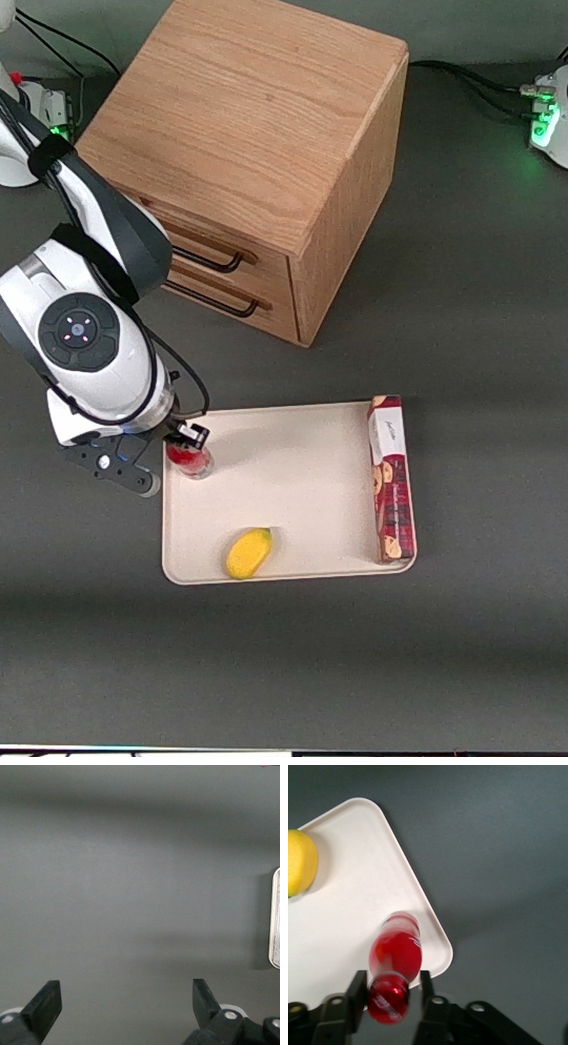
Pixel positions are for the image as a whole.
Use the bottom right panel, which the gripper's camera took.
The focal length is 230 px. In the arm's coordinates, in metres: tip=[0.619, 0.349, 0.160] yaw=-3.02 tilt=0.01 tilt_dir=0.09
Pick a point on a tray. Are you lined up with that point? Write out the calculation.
Tray: at (332, 933)
Spot straight below the gripper: (390, 982)
Offset right in the image ≈ -0.094 m
Offset up in the image ≈ -0.006 m (as if seen from straight overhead; perspective puts the point's pixel above the landing spot)
Image right, in the arm's axes = (cos(yaw), sin(yaw)) = (cos(-3.02), sin(-3.02)) = (-0.993, -0.121)
Image up, in the arm's axes = (-sin(yaw), cos(yaw)) = (0.121, -0.993)
Move = offset right × image right + offset up × image up = -0.094 × (-0.993, -0.121) + (-0.006) × (0.121, -0.993) = (0.093, 0.017) m
Goal = tip + move = (0.619, 0.349) + (0.093, 0.017) = (0.712, 0.366) m
Distance to move = √(0.093² + 0.017²) = 0.095 m
Lined up (within 0.02 m)? 0.095 ≥ 0.02, so no
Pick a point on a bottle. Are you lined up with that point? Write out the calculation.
Bottle: at (396, 951)
Spot straight below the gripper: (390, 982)
Offset right in the image ≈ 0.004 m
Offset up in the image ≈ 0.015 m
Image right, in the arm's axes = (cos(yaw), sin(yaw)) = (cos(-3.02), sin(-3.02)) = (-0.993, -0.121)
Image up, in the arm's axes = (-sin(yaw), cos(yaw)) = (0.121, -0.993)
Move = offset right × image right + offset up × image up = 0.004 × (-0.993, -0.121) + 0.015 × (0.121, -0.993) = (-0.002, -0.015) m
Goal = tip + move = (0.619, 0.349) + (-0.002, -0.015) = (0.617, 0.334) m
Distance to move = √((-0.002)² + (-0.015)²) = 0.015 m
Lined up (within 0.02 m)? 0.015 < 0.02, so yes
